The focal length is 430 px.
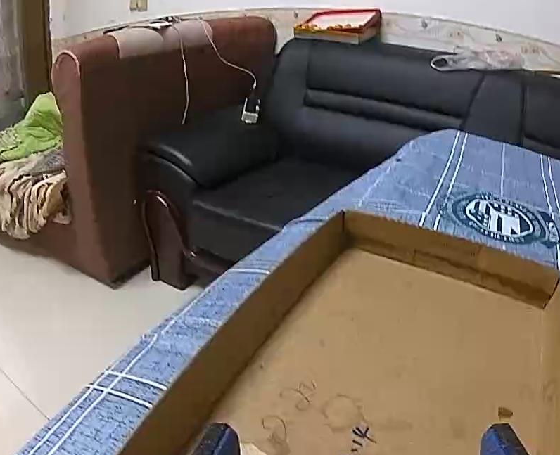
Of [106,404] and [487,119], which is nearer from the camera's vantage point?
[106,404]

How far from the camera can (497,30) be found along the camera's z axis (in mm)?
1373

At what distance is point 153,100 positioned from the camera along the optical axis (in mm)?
1442

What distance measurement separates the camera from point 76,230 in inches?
61.19

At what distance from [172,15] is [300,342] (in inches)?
94.38

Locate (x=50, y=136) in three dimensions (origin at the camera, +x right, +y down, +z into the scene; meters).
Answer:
(-1.194, -0.516, 1.991)

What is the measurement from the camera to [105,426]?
22.1cm

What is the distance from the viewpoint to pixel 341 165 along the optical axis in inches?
60.61

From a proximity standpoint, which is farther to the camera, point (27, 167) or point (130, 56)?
point (27, 167)

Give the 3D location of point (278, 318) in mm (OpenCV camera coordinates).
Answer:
(-1, 64, 303)

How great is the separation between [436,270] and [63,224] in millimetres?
1597

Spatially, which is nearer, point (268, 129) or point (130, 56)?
point (130, 56)

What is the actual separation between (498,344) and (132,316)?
1.413 metres

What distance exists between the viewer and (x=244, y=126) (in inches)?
62.54

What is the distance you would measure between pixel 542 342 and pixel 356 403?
16.2cm

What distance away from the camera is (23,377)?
1243mm

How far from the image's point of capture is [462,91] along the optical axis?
130.9 centimetres
